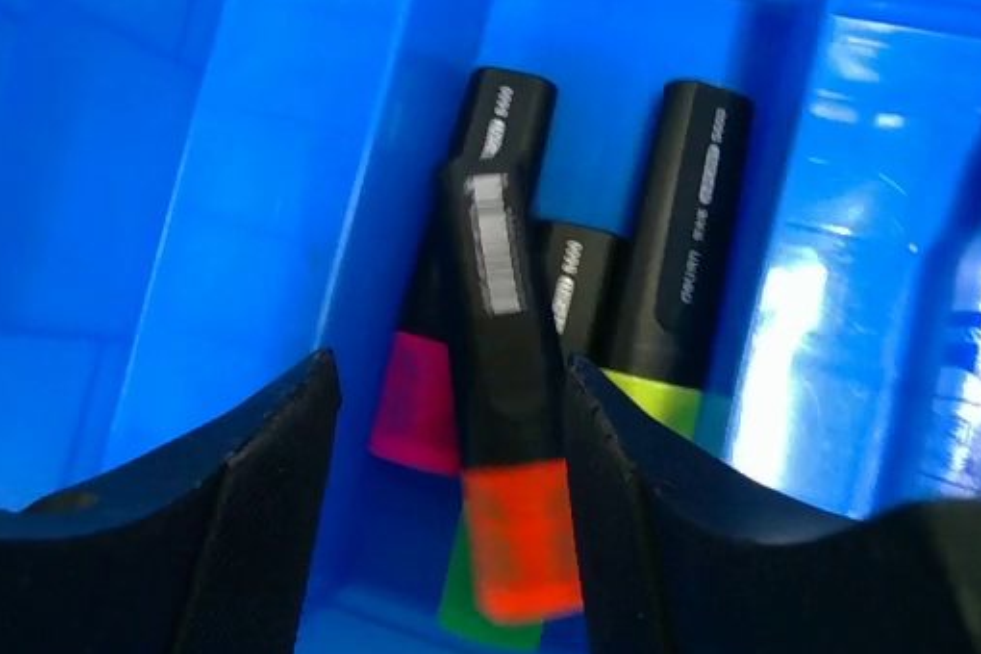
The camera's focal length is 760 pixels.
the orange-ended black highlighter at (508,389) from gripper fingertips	29 millimeters
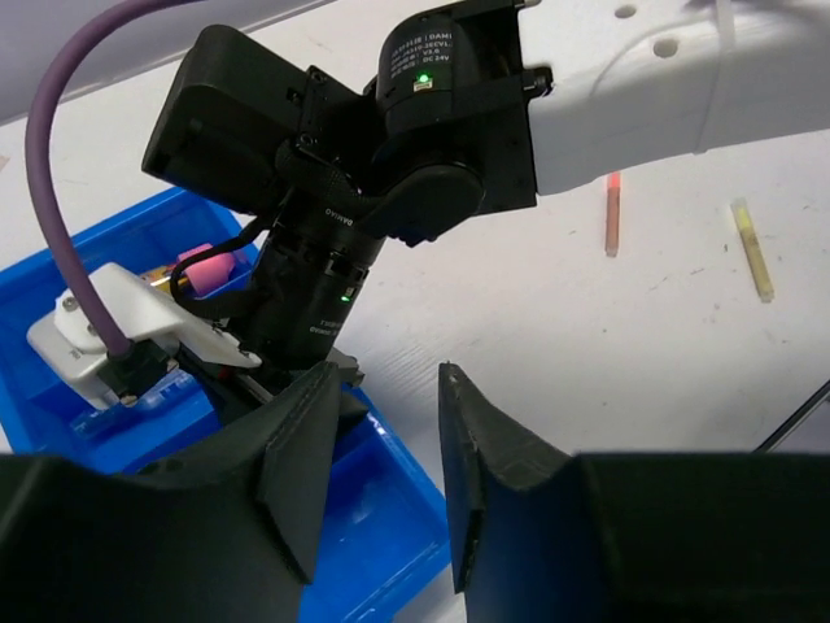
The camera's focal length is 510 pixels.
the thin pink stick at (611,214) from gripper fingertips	440 millimeters
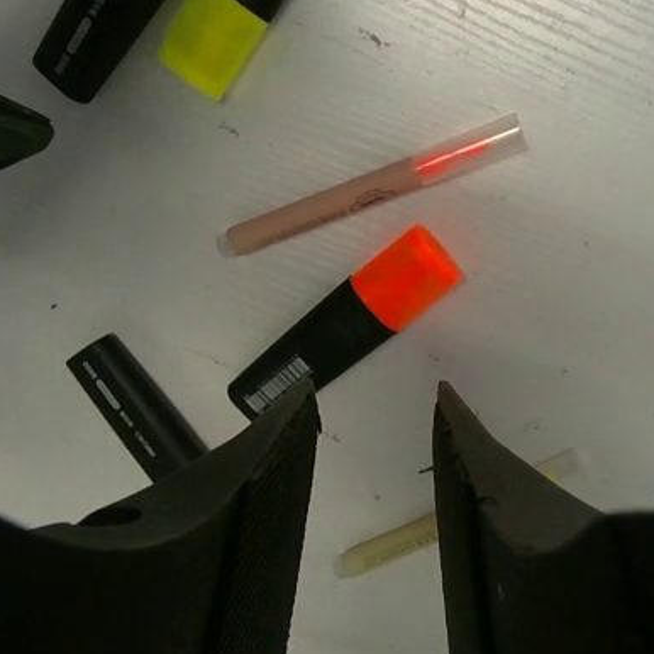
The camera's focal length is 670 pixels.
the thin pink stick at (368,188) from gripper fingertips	108 millimeters
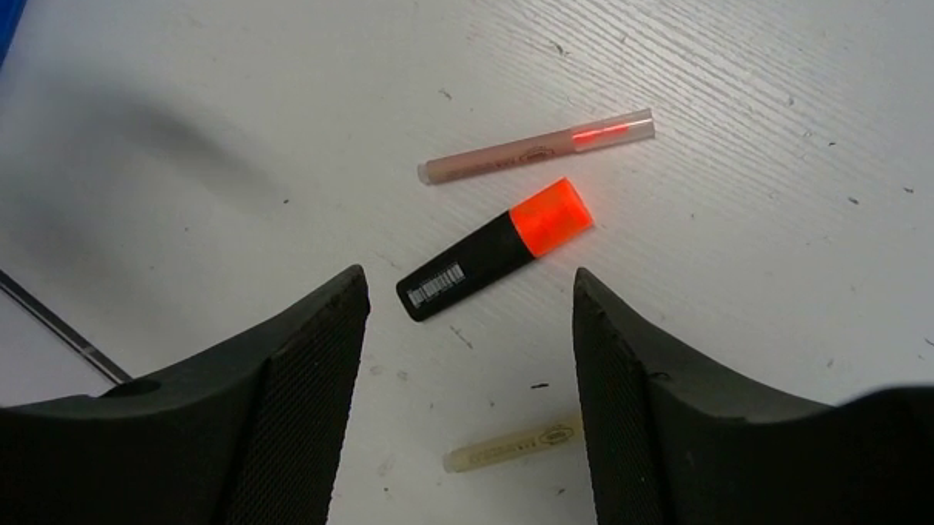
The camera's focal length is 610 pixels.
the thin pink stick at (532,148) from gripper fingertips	154 millimeters
